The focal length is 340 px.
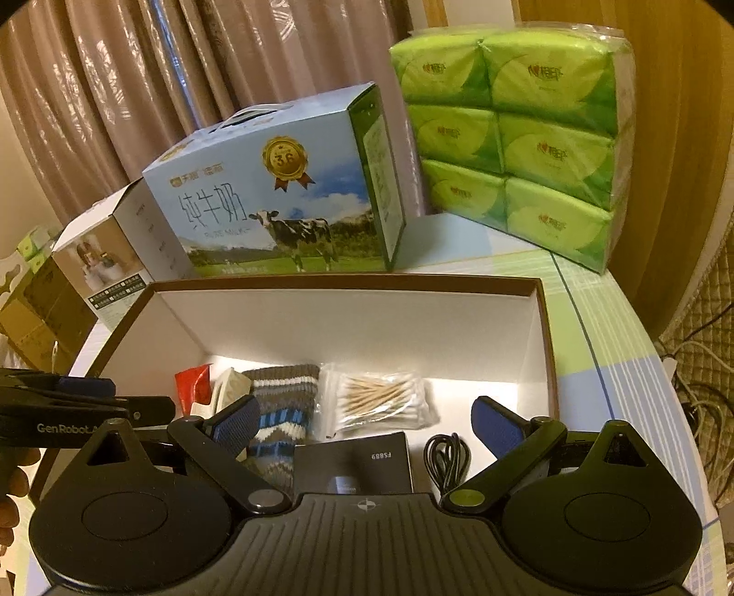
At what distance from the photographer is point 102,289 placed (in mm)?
371

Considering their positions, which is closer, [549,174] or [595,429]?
[595,429]

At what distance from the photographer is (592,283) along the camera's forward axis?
1.039ft

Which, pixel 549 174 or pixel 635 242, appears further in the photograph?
pixel 635 242

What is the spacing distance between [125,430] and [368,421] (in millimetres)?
205

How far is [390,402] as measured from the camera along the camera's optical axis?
0.849 ft

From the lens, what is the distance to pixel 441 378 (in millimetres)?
285

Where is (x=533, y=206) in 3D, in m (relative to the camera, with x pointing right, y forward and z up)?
(0.186, 0.337, 0.124)

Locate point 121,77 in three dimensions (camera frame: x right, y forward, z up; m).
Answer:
(-0.937, 0.810, 0.919)

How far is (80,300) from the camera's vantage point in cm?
91.7

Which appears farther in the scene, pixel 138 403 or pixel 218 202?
pixel 218 202

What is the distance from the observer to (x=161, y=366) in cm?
30.7

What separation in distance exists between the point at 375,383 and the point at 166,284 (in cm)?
21.5

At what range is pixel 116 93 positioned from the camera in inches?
33.28

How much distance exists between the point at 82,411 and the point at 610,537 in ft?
0.617

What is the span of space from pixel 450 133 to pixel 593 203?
182mm

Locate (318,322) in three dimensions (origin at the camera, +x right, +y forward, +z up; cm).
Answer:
(-3.7, 26.6, -0.4)

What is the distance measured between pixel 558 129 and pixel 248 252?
1.196 ft

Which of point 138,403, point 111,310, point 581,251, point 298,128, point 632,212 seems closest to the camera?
point 138,403

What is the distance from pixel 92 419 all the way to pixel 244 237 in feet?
0.958

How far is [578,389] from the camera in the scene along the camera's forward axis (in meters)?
0.246

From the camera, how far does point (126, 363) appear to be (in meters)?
0.264

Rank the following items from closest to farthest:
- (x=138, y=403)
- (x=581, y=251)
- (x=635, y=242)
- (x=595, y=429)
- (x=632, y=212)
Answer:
(x=138, y=403), (x=595, y=429), (x=581, y=251), (x=632, y=212), (x=635, y=242)
